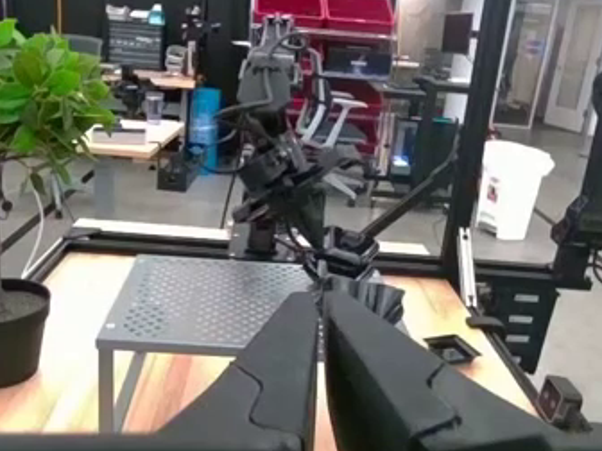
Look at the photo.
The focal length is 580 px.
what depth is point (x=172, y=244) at Around 111.6 cm.
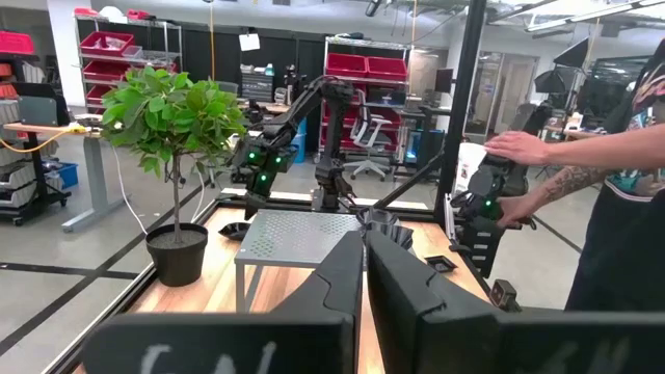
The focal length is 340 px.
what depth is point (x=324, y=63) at Around 446.2 cm.
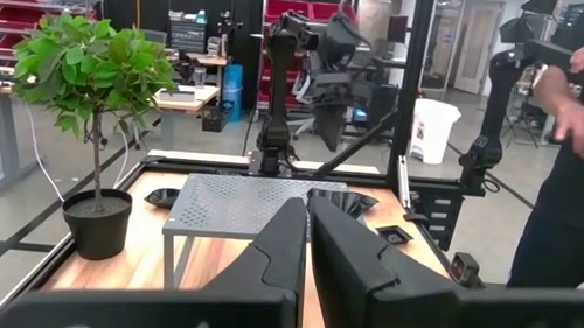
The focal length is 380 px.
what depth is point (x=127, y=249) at Around 71.9 cm.
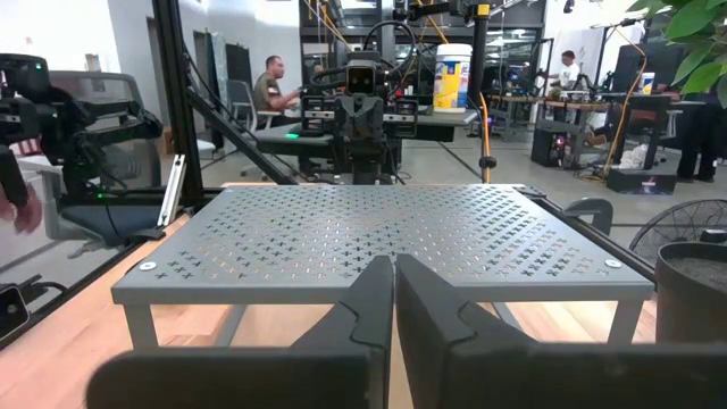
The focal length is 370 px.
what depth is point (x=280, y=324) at Around 39.4 cm.
